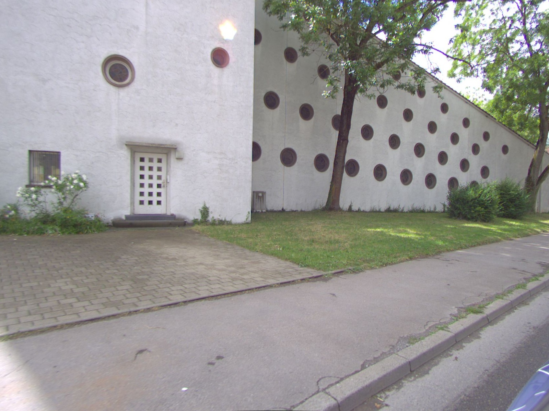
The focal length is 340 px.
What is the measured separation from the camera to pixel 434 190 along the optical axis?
22.0 m

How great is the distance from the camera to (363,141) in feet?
64.9

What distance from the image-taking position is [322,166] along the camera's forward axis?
746 inches

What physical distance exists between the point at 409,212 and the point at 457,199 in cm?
272

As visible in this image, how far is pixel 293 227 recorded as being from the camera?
37.0 ft

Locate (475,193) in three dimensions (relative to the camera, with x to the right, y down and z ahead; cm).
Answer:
(978, -56, 1652)

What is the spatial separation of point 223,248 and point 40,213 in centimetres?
618

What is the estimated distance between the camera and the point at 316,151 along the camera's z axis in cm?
1865

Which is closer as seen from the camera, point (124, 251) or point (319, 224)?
point (124, 251)

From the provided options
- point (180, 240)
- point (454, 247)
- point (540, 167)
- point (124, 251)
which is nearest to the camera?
point (124, 251)

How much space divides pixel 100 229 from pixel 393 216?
40.6 ft

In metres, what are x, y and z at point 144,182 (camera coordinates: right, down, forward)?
(-4.44, -0.77, 11.62)

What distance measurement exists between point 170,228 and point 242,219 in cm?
284

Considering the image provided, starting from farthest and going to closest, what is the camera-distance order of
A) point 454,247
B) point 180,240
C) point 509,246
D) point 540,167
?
point 540,167 → point 509,246 → point 454,247 → point 180,240

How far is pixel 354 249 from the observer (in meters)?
8.00

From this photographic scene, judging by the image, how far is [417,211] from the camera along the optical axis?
70.0ft

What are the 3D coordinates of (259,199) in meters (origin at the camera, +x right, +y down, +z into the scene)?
(-0.73, -0.28, 16.55)

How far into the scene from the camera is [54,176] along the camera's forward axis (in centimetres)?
1062

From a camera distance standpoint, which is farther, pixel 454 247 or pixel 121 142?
pixel 121 142

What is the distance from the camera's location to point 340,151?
16891 millimetres

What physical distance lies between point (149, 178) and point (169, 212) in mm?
1310

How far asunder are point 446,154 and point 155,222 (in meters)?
19.3

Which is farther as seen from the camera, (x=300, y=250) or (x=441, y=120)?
(x=441, y=120)
